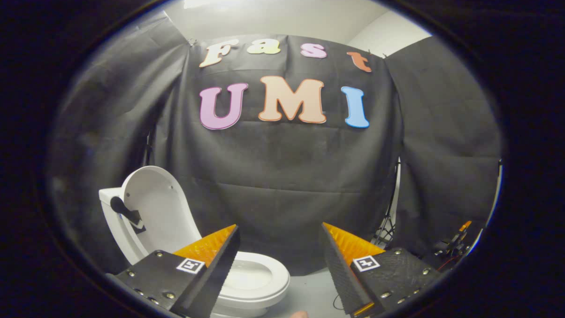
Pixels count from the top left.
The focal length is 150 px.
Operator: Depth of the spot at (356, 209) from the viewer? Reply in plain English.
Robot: From the lens, the spot at (356, 209) is about 75 cm away.
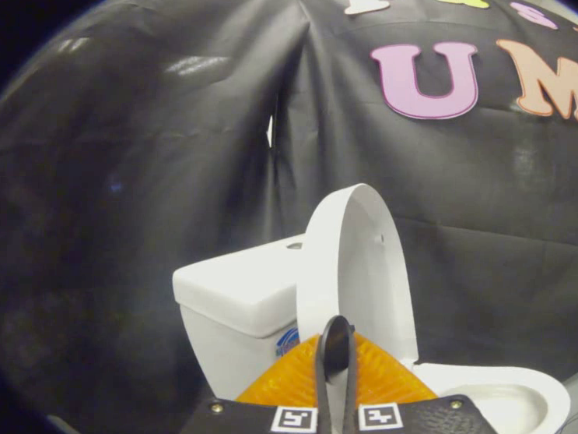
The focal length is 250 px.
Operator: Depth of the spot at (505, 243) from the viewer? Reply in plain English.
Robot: From the lens, the spot at (505, 243) is about 47 cm away.
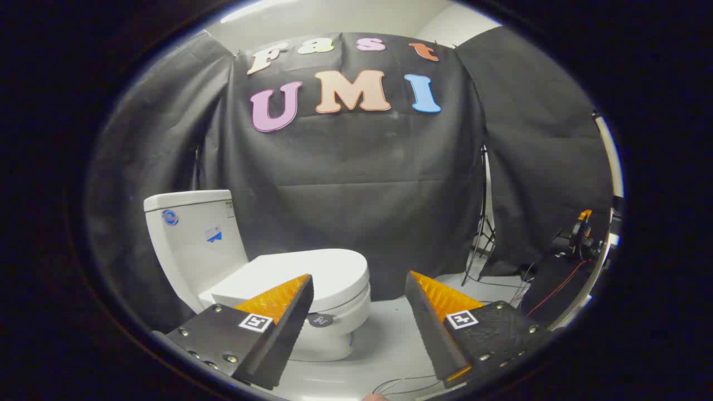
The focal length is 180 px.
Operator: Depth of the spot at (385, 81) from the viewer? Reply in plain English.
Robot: From the lens, the spot at (385, 81) is about 73 cm away.
